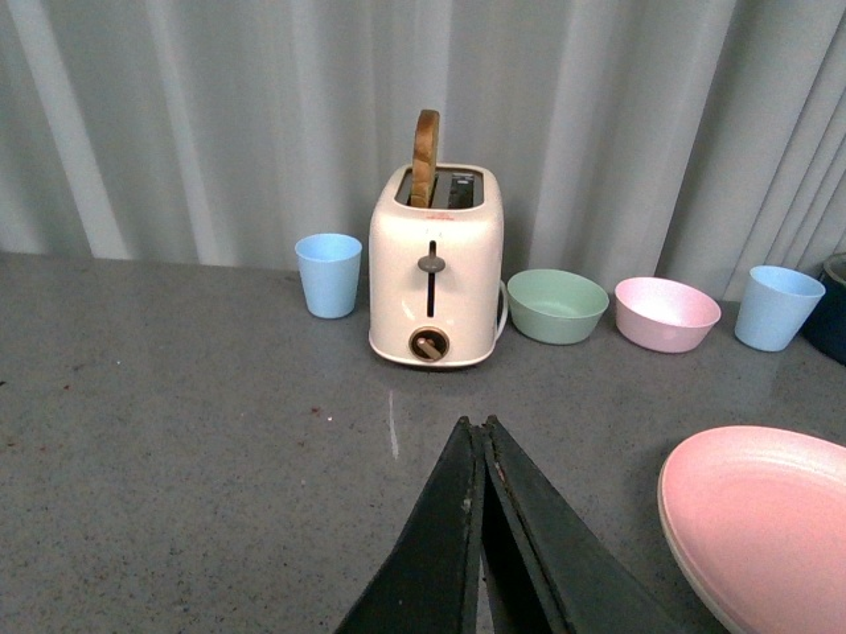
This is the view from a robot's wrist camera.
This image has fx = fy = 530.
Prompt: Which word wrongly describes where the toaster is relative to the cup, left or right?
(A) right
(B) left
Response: A

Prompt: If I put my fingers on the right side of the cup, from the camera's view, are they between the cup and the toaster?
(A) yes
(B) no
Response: B

